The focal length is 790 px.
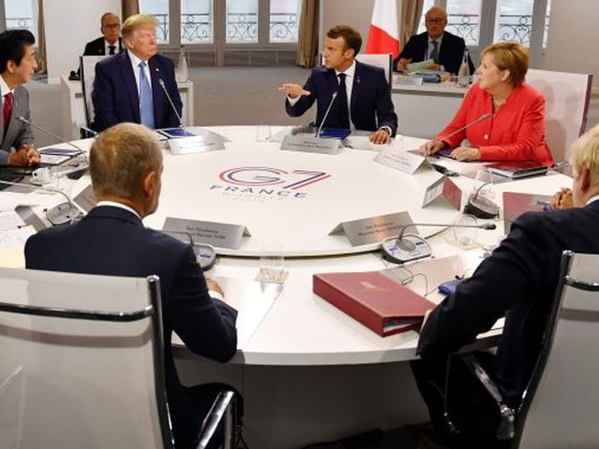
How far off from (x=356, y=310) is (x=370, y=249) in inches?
20.7

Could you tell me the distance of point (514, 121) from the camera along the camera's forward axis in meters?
3.94

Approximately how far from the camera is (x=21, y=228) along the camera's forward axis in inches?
105

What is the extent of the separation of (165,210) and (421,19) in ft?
29.7

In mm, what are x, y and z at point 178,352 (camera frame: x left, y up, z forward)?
(305, -322, 1980)

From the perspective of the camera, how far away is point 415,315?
209 centimetres

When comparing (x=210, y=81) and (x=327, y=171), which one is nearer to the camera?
(x=327, y=171)

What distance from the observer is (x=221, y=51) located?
12.3m

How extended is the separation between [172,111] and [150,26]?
55 cm

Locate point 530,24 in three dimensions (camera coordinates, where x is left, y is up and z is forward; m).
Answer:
(-3.25, 2.83, 11.26)

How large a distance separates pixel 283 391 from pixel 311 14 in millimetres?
9854

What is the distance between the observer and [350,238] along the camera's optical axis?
262cm

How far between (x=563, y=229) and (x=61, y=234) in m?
1.15

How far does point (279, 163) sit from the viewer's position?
3.76 metres

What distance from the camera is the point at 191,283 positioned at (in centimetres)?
171

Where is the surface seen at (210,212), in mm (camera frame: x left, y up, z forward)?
(332, 43, 2929)

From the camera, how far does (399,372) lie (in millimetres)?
2731

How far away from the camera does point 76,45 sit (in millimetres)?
9752

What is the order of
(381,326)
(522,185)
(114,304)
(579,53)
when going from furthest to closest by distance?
(579,53)
(522,185)
(381,326)
(114,304)

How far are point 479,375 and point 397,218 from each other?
816 mm

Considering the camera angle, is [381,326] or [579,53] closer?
[381,326]

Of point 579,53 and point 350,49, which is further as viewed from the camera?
point 579,53

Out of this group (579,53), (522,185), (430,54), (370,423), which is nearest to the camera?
(370,423)
